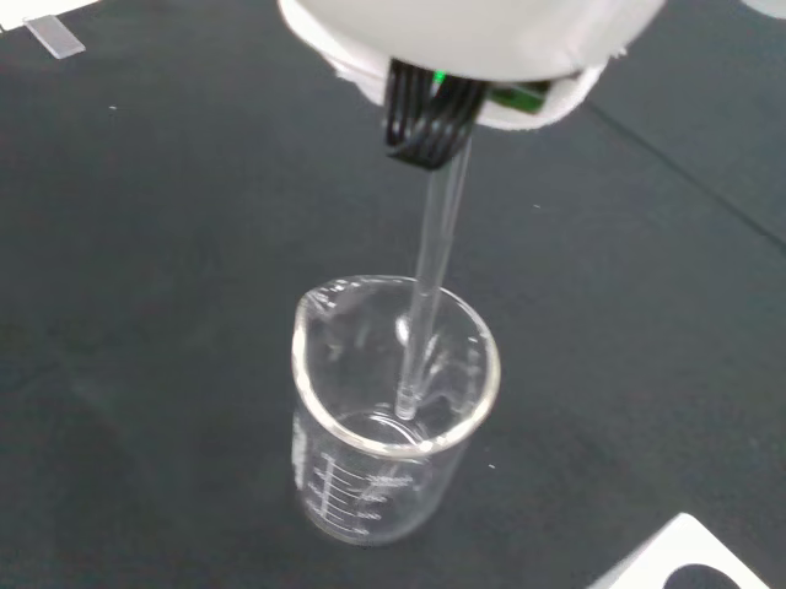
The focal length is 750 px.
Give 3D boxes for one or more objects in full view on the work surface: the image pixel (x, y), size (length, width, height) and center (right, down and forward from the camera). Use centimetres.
clear glass beaker: [365, 474]; [6.7, 6.6, 9.6]; [-0.5, 4.9, 28.4] cm

